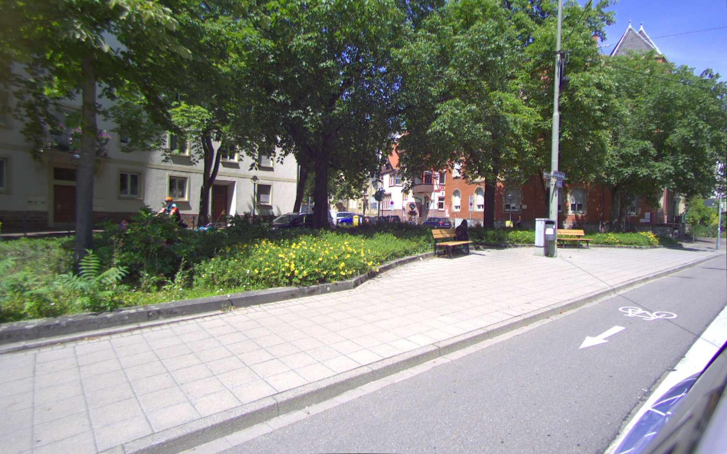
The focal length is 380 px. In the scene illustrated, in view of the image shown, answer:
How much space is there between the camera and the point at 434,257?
10991 mm

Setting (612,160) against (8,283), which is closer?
(8,283)

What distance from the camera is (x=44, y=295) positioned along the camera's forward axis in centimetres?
487

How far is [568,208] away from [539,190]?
3.34 m

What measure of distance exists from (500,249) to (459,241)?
3655 millimetres

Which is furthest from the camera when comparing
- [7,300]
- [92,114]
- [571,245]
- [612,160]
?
[612,160]

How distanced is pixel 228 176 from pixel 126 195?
697cm

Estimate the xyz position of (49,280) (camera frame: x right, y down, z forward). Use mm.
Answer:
(-4197, 751, 5100)

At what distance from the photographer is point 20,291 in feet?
13.6

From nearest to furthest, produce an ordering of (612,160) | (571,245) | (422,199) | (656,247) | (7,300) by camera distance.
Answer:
(7,300) → (571,245) → (656,247) → (612,160) → (422,199)

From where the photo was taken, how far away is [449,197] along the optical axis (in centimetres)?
4683

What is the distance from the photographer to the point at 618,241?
758 inches

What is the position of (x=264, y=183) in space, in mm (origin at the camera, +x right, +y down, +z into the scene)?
(-7561, -3020, 30276)

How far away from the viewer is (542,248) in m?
13.6

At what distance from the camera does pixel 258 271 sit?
584 cm

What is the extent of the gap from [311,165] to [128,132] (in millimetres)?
10053

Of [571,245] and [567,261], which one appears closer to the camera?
[567,261]

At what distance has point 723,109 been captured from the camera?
1954 centimetres

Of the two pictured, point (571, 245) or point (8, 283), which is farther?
point (571, 245)

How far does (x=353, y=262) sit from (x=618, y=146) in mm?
21425

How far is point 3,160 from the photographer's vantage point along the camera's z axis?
1791 centimetres

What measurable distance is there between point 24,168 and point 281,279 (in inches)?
786

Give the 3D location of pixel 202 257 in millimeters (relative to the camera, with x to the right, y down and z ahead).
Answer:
(-2872, 614, 6908)
